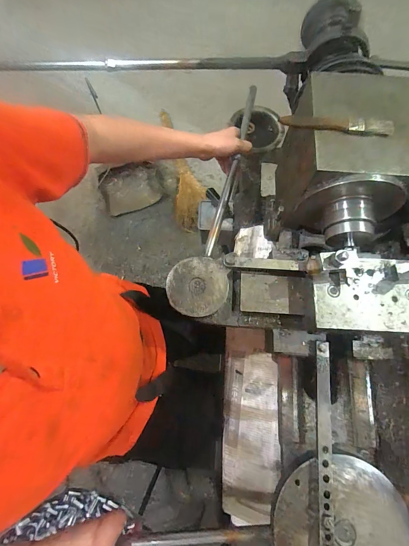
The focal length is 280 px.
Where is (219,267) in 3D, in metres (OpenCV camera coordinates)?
(0.024, -0.010, 0.457)

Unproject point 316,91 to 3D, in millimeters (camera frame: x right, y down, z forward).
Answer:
(160, -258, 392)

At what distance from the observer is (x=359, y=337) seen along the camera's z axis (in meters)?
0.451

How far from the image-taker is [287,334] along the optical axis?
0.455m

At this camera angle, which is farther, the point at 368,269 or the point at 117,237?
the point at 117,237

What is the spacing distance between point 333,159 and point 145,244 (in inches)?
45.65

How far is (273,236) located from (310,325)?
18.7 centimetres

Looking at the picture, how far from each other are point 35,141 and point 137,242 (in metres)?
1.165

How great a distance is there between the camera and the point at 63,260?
11.26 inches

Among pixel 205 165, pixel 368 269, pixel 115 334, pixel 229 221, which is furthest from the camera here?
pixel 205 165

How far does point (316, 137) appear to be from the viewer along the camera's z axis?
37.9 centimetres

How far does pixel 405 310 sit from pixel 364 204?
17.3 centimetres

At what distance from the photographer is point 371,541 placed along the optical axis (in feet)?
1.253

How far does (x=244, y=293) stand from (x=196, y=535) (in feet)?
1.158

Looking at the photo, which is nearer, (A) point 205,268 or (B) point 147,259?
(A) point 205,268

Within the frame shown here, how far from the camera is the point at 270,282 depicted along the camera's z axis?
1.517 feet

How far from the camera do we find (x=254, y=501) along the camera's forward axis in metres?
0.484

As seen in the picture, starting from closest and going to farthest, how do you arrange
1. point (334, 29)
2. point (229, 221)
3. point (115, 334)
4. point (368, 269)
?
1. point (115, 334)
2. point (368, 269)
3. point (334, 29)
4. point (229, 221)

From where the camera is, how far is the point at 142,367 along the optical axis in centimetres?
46.9

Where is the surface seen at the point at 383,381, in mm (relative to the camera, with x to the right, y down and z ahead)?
(371, 225, 570)

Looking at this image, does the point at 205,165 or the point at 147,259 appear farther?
the point at 205,165

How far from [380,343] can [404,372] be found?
18.5 cm

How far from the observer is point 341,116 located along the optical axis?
38.5 cm
